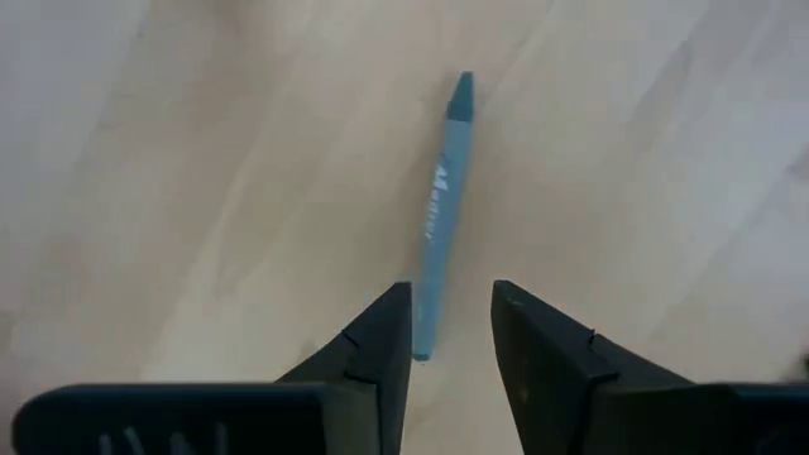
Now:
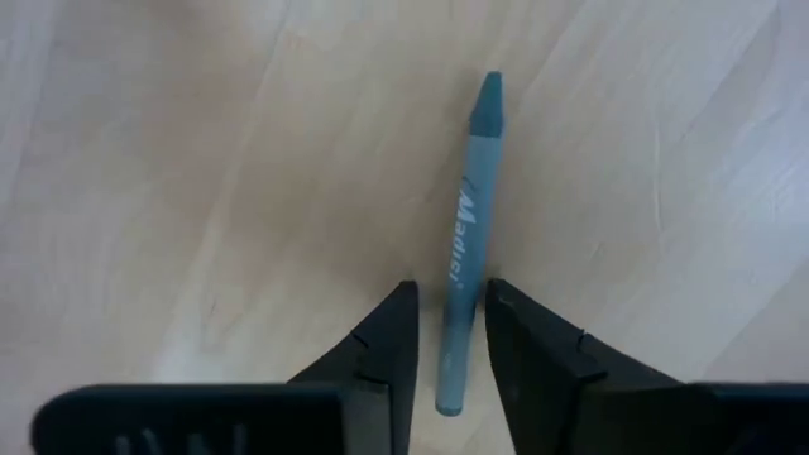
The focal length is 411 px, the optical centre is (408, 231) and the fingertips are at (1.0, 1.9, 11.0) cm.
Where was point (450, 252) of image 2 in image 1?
[425, 216]
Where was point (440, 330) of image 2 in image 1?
[415, 283]
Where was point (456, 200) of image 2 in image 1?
[433, 173]
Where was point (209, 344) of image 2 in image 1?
[221, 286]
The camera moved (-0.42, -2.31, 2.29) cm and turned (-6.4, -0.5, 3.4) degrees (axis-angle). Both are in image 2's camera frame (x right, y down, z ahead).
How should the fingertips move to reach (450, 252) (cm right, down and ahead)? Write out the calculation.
Match in image 1: (425, 216)
Lens distortion: small
Corrected for the turn = (425, 216) rotated by (6.4, 0.5, -3.4) degrees = (426, 169)
Parallax in y = 169 − 252 = -83 px
Pixels from centre = 169 − 231 = -62 px
Depth = (focal length × move down − pixels from centre × move ahead) / parallax = (411 × (-2.31) − (-62) × 2.29) / (-83) = (-949.41 − (-141.98)) / (-83) = -807.43 / (-83) = 9.7 cm
Right of the camera = (x − centre x) × depth / focal length = (450 − 408) × 9.7 / 411 = 1.0 cm
Down from the camera = (y − centre y) × depth / focal length = (252 − 231) × 9.7 / 411 = 0.5 cm
From the fingertips = (right, down, depth) − fingertips = (1.0, 0.5, 9.7) − (1.0, 1.9, 11.0) = (0.0, -1.4, -1.3) cm
Between the fingers? maybe
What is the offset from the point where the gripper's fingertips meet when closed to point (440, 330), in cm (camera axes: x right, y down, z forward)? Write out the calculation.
Match in image 1: (415, 283)
Lens distortion: small
Corrected for the turn = (415, 283) rotated by (6.4, 0.5, -3.4) degrees = (420, 236)
Parallax in y = 236 − 330 = -94 px
Pixels from centre = 236 − 231 = 5 px
Depth = (focal length × move down − pixels from centre × move ahead) / parallax = (411 × (-2.31) − 5 × 2.29) / (-94) = (-949.41 − 11.45) / (-94) = -960.86 / (-94) = 10.2 cm
Right of the camera = (x − centre x) × depth / focal length = (440 − 408) × 10.2 / 411 = 0.8 cm
Down from the camera = (y − centre y) × depth / focal length = (330 − 231) × 10.2 / 411 = 2.5 cm
From the fingertips = (right, down, depth) − fingertips = (0.8, 2.5, 10.2) − (1.0, 1.9, 11.0) = (-0.2, 0.6, -0.8) cm
Between the fingers? yes
